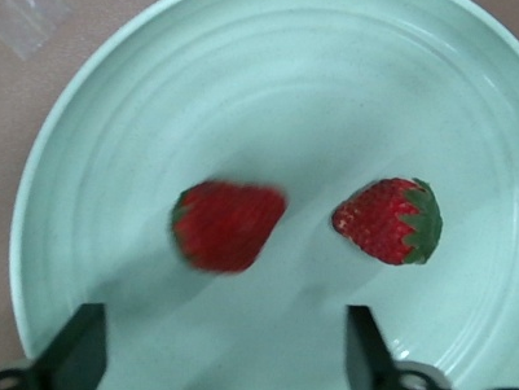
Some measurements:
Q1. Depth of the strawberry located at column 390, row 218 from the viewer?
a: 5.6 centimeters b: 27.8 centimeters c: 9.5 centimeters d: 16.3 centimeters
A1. d

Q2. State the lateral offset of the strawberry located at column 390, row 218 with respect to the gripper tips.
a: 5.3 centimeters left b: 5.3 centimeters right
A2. b

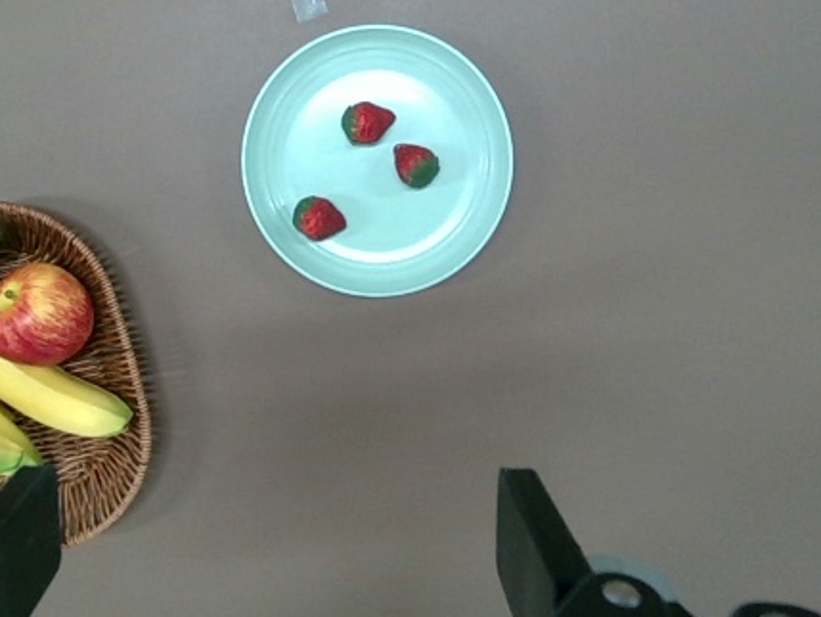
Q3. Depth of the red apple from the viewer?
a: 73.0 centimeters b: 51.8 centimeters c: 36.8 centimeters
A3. b

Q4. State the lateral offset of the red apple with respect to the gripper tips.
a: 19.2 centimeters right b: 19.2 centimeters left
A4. b

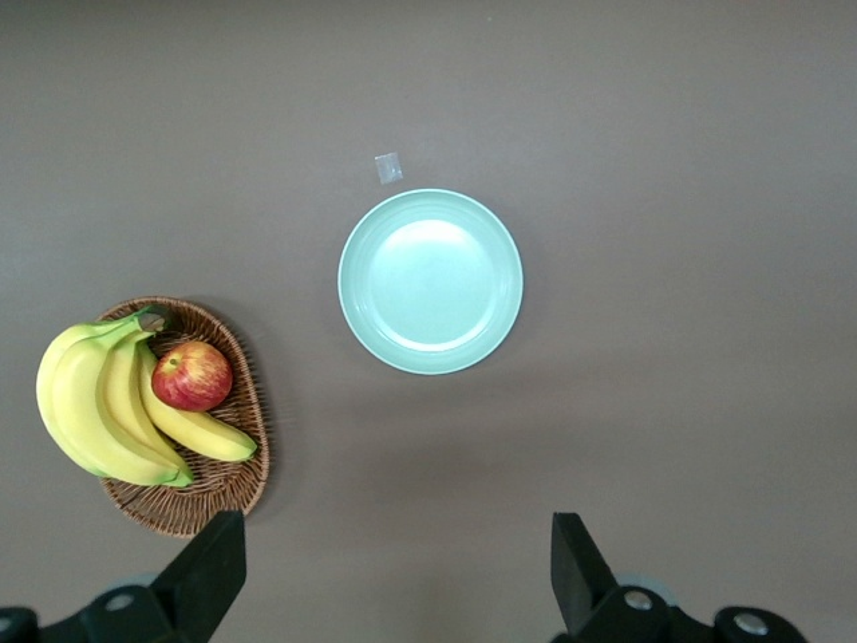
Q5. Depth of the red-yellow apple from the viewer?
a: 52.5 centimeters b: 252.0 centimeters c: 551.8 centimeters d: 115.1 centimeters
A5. a

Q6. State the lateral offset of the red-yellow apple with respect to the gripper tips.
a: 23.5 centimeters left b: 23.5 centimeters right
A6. a

